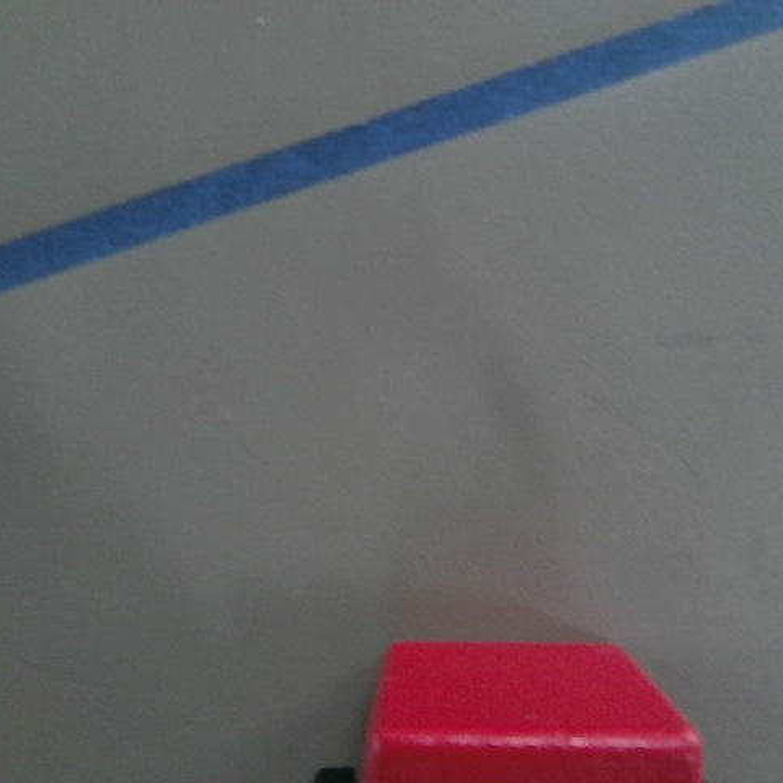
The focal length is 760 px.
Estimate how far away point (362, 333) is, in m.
0.163
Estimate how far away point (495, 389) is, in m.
0.163
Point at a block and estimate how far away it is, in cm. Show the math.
Pixel: (467, 710)
Edges: (372, 712), (677, 712)
Span in pixels = 677 - 372 = 305 px
True span ≈ 4.9 cm
Distance = focal length × true span / span in pixels = 760 × 4.9 / 305 = 12.2 cm
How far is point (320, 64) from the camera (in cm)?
16.7
